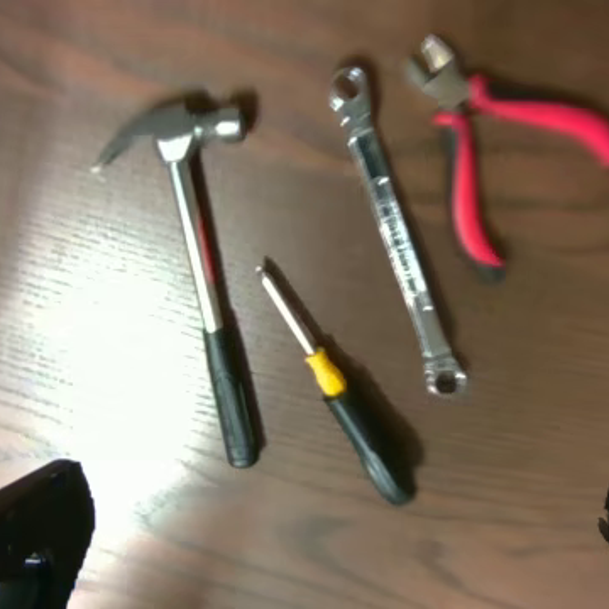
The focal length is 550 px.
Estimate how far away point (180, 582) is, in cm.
33.4
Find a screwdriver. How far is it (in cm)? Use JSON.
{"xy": [367, 437], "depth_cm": 27.9}
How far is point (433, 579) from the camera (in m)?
0.336
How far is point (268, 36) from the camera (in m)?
0.226
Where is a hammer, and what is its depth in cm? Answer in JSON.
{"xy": [183, 127], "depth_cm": 22.8}
